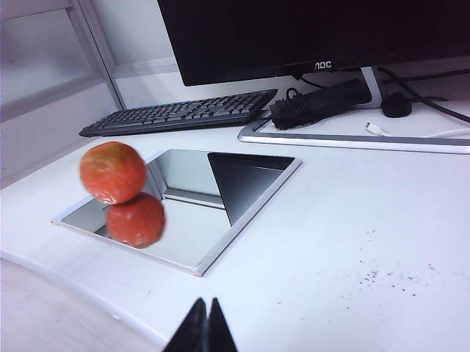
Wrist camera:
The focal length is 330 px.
fingertips to the orange @ 112,172	315 mm
